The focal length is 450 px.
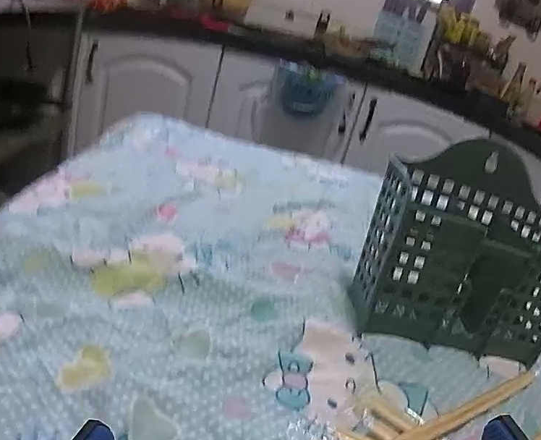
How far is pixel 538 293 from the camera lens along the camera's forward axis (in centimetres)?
30.1

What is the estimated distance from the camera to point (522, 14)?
5.016 feet

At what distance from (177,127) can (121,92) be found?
0.652 metres

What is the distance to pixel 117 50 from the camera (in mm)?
1174

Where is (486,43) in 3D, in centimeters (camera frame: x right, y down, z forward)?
(83.3, -74.3, 154.0)

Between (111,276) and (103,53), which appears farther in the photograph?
(103,53)

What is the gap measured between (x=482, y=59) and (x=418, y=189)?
154.1cm

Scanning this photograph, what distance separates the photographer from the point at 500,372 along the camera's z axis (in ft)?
1.014

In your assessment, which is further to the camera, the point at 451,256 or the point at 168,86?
the point at 168,86

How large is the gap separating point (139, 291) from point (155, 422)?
11.5 centimetres

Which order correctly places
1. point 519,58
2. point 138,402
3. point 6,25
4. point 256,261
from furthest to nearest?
point 519,58, point 6,25, point 256,261, point 138,402

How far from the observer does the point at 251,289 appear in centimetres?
33.0

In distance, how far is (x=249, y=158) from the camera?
649 mm

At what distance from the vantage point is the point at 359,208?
567 mm

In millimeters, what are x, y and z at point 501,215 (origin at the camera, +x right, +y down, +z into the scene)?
(198, -11, 350)

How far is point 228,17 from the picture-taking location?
63.38 inches

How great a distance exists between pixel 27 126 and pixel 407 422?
3.777 feet

